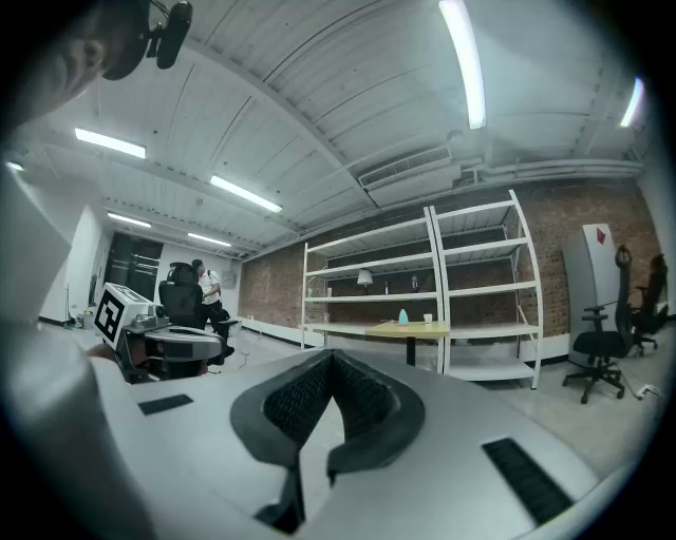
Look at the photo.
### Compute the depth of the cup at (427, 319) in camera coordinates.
3.9 ft

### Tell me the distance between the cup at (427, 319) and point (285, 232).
12.9 ft

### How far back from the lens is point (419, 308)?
6.7 ft

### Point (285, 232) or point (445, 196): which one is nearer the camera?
point (445, 196)

